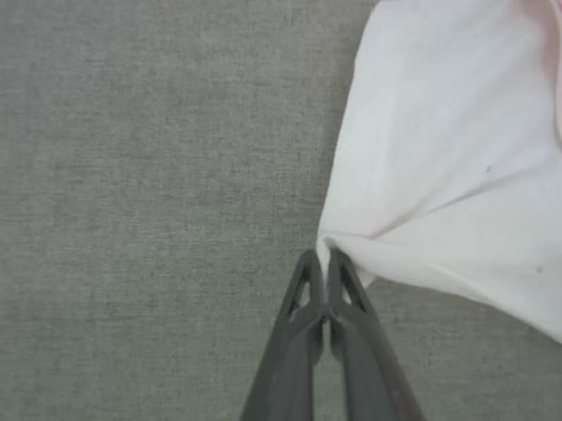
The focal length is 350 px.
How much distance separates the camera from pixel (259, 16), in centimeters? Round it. Roughly 13 centimeters
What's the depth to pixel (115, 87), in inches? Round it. Roughly 5 inches
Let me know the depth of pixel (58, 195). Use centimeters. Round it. Roughly 13 centimeters
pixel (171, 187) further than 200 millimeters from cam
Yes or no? No
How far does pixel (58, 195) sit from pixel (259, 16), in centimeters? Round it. Roughly 10 centimeters
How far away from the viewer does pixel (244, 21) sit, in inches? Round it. Roughly 5 inches
